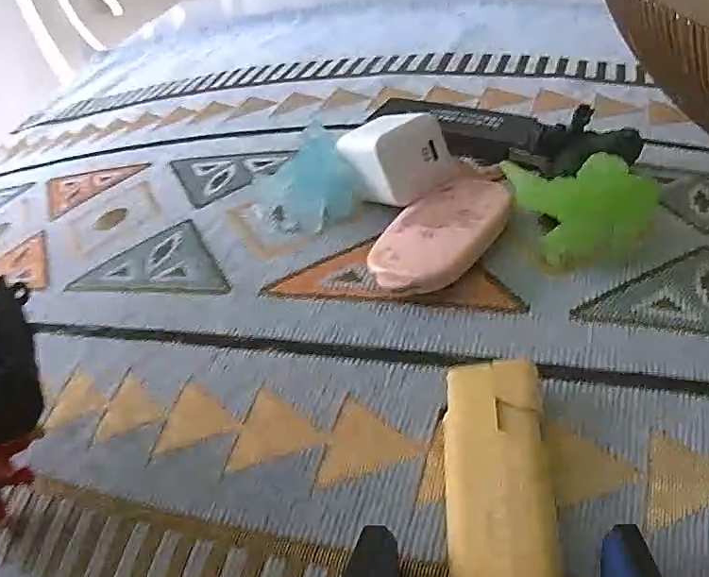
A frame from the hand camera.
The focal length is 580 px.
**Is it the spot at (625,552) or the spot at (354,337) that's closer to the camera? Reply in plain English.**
Closer: the spot at (625,552)

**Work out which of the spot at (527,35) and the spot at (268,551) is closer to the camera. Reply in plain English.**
The spot at (268,551), I think.

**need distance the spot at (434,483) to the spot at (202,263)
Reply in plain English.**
Estimated: 12.5cm.

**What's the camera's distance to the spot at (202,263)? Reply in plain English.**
Roughly 21.3cm from the viewpoint.

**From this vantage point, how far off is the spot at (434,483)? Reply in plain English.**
The spot at (434,483) sits about 13.0cm away.

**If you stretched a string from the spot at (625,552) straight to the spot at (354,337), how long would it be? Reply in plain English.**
Straight line: 9.9cm.

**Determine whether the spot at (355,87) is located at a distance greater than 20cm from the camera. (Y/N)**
Y

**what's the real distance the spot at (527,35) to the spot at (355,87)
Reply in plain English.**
roughly 11.3cm

